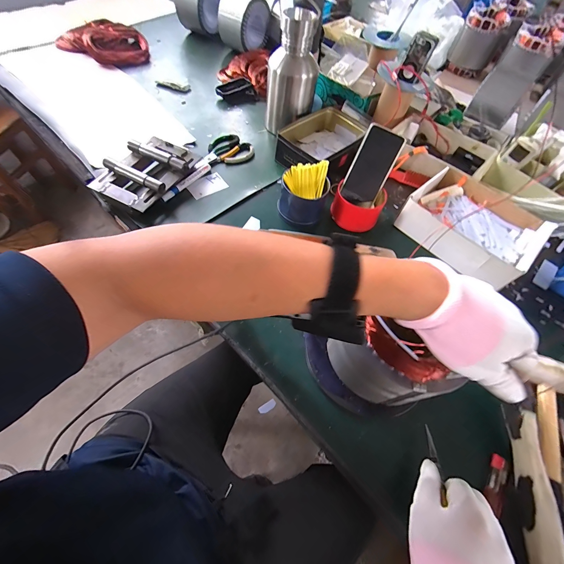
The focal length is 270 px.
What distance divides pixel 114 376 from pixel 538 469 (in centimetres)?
129.6

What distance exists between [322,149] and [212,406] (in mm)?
687

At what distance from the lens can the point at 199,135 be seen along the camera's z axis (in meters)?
0.724

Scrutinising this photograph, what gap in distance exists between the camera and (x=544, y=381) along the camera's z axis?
0.426m

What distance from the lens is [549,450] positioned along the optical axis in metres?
0.387

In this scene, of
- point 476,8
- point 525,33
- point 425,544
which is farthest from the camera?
point 476,8

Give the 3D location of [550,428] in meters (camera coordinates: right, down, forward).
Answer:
(0.392, 0.213, 0.399)

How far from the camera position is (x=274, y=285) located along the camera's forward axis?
20.4 cm

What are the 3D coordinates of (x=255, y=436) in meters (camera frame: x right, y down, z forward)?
(-0.101, 0.587, 1.036)

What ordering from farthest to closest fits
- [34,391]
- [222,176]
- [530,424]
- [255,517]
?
[222,176], [255,517], [530,424], [34,391]

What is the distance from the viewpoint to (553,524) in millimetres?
319

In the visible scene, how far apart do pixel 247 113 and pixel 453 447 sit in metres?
0.931

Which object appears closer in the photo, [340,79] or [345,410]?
[345,410]

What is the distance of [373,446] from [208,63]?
1.279 metres

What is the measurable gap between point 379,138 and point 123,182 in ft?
2.017

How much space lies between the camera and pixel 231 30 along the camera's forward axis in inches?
37.53

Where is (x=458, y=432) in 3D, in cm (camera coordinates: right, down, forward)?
(25.5, 21.8, 39.6)

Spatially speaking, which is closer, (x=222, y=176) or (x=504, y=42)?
(x=222, y=176)

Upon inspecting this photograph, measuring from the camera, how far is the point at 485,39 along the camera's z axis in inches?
39.64

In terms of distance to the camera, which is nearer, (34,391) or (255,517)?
(34,391)

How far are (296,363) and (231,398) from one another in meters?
0.318

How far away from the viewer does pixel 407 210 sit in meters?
0.568

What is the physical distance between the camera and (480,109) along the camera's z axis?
798 millimetres
